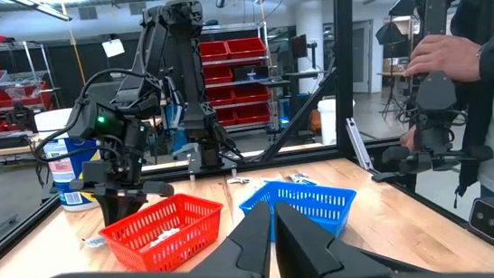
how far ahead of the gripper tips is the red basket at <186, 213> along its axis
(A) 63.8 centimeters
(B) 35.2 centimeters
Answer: B
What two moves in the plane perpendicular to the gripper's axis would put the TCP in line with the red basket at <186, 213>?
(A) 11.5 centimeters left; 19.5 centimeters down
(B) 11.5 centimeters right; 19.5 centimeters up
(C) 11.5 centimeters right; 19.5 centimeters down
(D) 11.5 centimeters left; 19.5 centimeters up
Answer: A
